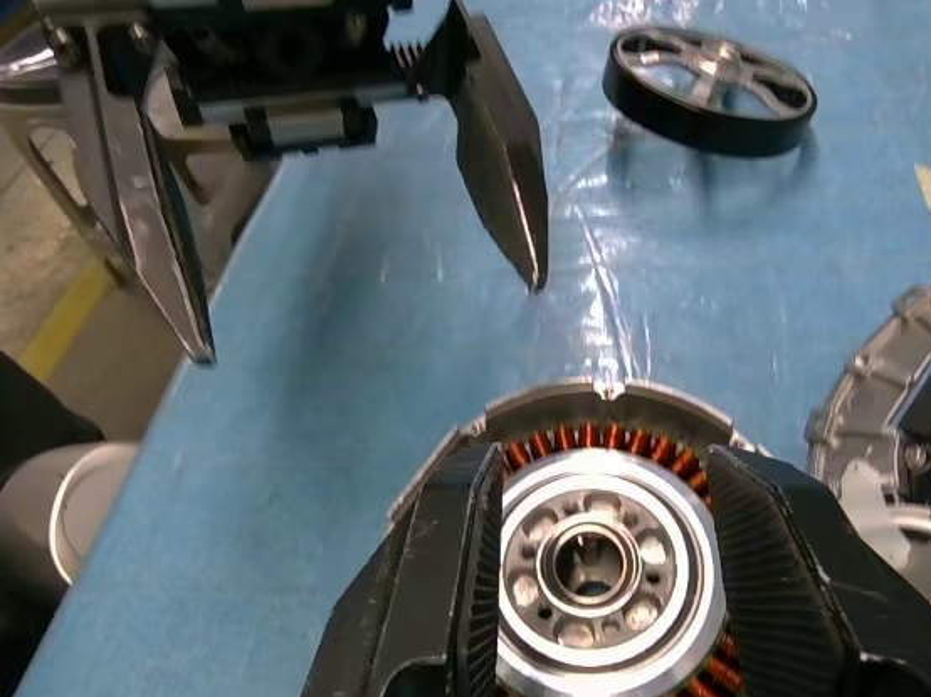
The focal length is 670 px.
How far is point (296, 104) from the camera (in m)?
0.16
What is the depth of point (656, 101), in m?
0.24
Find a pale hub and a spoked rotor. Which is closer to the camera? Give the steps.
Pale hub: pixel (594, 565), depth ≈ 14.7 cm
Spoked rotor: pixel (711, 93), depth ≈ 24.8 cm
Depths: 14.7 < 24.8
Answer: pale hub
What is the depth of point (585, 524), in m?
0.15
